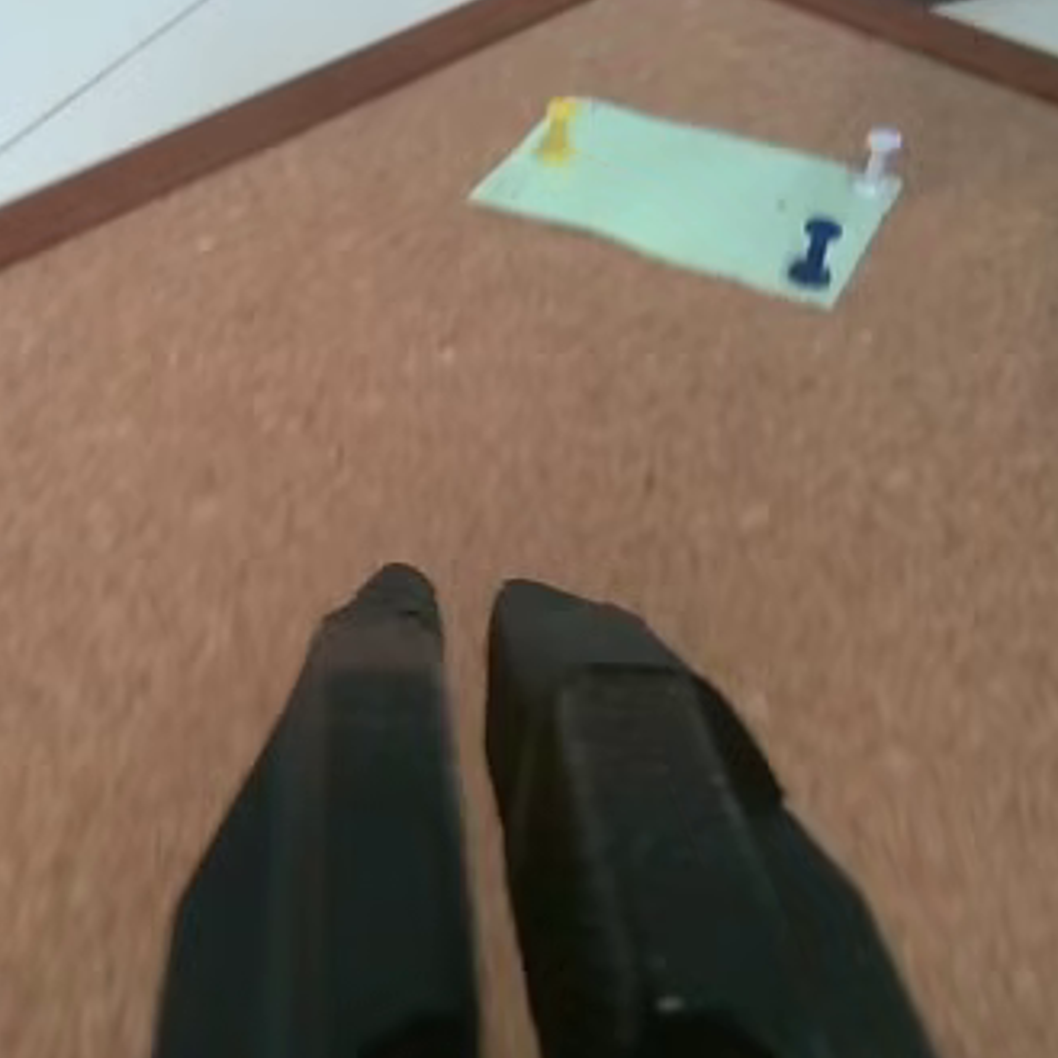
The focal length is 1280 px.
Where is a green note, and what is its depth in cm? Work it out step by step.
Position in the image: (702, 200)
Edges: (515, 149), (866, 245)
Apparent size = √((866 − 515)² + (245 − 149)²) = 364 px
Physical size ≈ 7.5 cm
Depth = focal length × physical size ÷ apparent size = 1280 × 7.5 ÷ 364 = 26.4 cm
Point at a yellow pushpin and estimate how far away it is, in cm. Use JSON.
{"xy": [554, 146], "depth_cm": 27.2}
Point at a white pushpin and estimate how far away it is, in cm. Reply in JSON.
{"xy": [882, 139], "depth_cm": 24.7}
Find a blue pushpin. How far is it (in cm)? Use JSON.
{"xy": [811, 268], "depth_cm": 23.4}
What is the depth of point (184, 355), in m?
0.227
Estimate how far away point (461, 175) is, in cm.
26.7
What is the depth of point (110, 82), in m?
0.322
